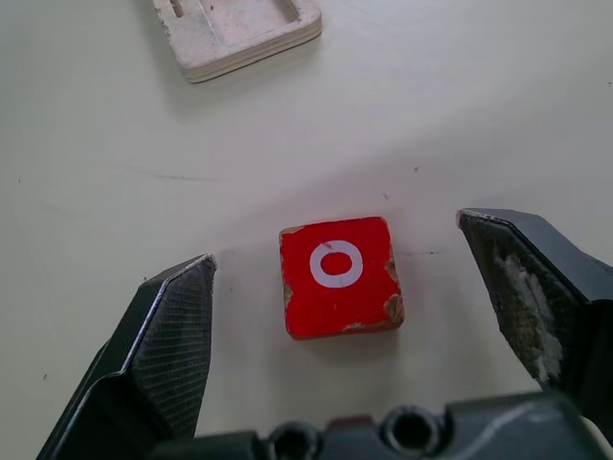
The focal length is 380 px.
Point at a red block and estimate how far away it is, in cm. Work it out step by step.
Location: (341, 287)
Edges: (334, 221), (346, 332)
Apparent span = √((346 - 334)² + (332 - 221)²) = 112 px
True span ≈ 3.0 cm
Depth = focal length × true span / apparent span = 380 × 3.0 / 112 = 10.2 cm
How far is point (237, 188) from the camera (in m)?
0.13
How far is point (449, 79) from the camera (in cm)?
13.6
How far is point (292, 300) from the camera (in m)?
0.10
